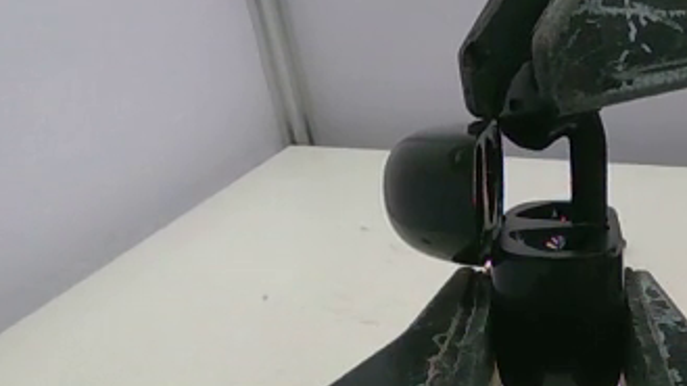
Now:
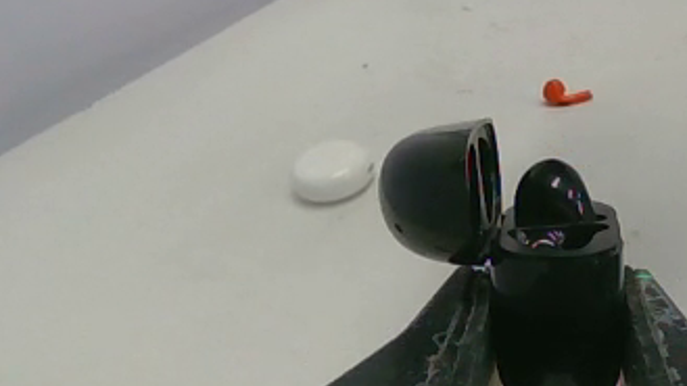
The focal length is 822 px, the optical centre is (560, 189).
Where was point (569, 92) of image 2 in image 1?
hidden
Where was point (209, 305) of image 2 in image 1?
out of view
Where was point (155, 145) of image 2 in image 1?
out of view
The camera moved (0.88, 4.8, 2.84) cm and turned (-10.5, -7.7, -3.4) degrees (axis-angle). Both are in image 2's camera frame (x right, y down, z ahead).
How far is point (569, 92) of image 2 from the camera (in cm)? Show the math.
Match in image 1: hidden, so can't triangulate
Depth by eye: about 56.4 cm
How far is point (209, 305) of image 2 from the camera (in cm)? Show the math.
Match in image 1: out of view, so can't triangulate
Depth by eye: about 42.1 cm
